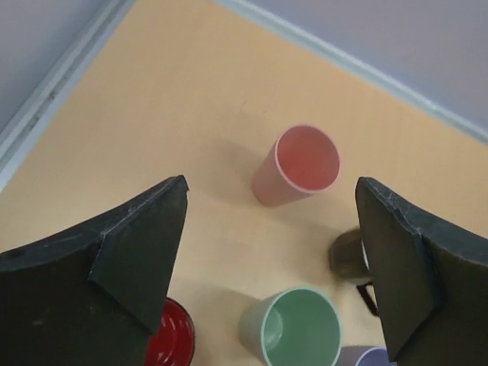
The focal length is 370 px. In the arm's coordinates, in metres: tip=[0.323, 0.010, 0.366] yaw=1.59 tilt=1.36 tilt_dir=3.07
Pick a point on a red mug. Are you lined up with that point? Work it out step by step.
Red mug: at (172, 346)
Going straight down, the gripper lands at: (171, 276)
Offset right in the picture ≈ 0.001 m
Offset up in the picture ≈ -0.071 m
Picture right, in the arm's axes = (cos(yaw), sin(yaw)) = (cos(1.59), sin(1.59)) = (-0.019, 1.000)
Picture up, in the arm's axes = (-sin(yaw), cos(yaw)) = (-1.000, -0.019)
Move = offset right · picture right + offset up · picture up = 0.001 · (-0.019, 1.000) + (-0.071) · (-1.000, -0.019) = (0.071, 0.002) m
Target = tip + move = (0.323, 0.010) + (0.071, 0.002) = (0.394, 0.012) m
Length of the move = √(0.071² + 0.002²) = 0.071 m
Lined up (within 0.02 m)? 0.071 ≥ 0.02, so no
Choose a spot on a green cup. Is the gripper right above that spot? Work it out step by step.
Green cup: at (290, 328)
Going straight down, the gripper lands at: (171, 276)
Offset right in the picture ≈ 0.139 m
Offset up in the picture ≈ -0.057 m
Picture right, in the arm's axes = (cos(yaw), sin(yaw)) = (cos(1.59), sin(1.59)) = (-0.019, 1.000)
Picture up, in the arm's axes = (-sin(yaw), cos(yaw)) = (-1.000, -0.019)
Move = offset right · picture right + offset up · picture up = 0.139 · (-0.019, 1.000) + (-0.057) · (-1.000, -0.019) = (0.054, 0.140) m
Target = tip + move = (0.323, 0.010) + (0.054, 0.140) = (0.377, 0.150) m
Length of the move = √(0.054² + 0.140²) = 0.150 m
Lined up (within 0.02 m)? 0.150 ≥ 0.02, so no
